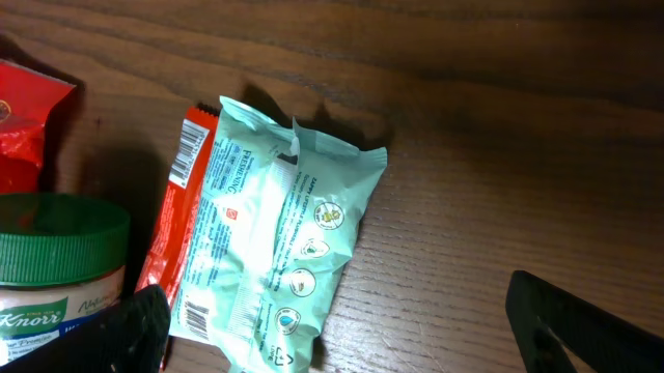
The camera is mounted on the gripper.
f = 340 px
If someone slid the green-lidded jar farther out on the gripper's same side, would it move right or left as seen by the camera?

Left.

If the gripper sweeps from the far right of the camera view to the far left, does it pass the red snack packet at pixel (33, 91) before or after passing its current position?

After.

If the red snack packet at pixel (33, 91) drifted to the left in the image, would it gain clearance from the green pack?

Yes.

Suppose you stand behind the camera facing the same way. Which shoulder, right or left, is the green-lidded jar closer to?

Left.

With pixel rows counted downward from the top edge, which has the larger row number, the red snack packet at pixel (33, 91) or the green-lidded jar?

The green-lidded jar.

